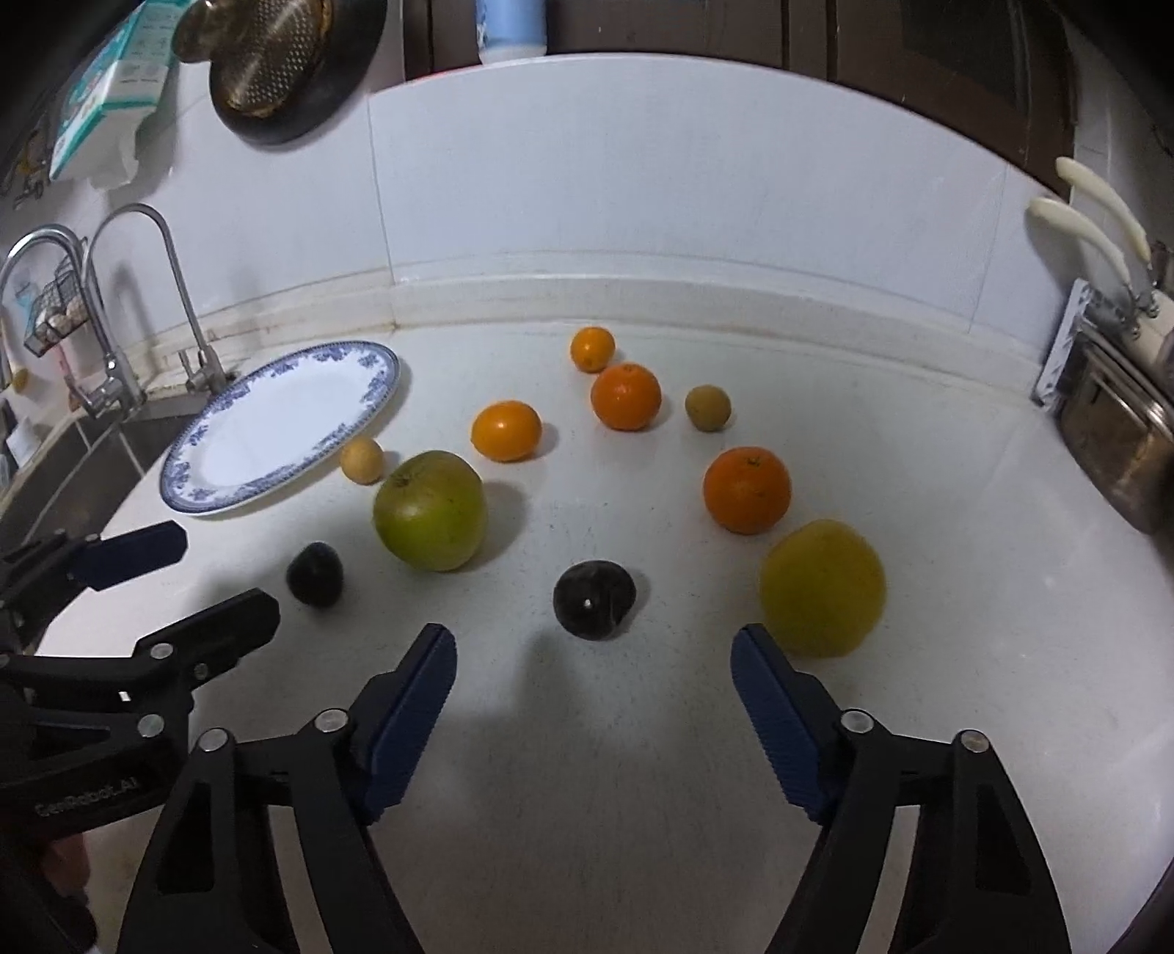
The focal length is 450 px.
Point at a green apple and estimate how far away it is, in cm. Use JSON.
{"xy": [430, 508], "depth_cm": 16.3}
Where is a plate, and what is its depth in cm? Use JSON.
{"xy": [287, 415], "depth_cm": 28.8}
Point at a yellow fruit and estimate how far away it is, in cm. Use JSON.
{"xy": [821, 581], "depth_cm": 13.4}
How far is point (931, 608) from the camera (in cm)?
16.7
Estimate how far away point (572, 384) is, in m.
0.301
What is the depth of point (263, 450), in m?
0.258
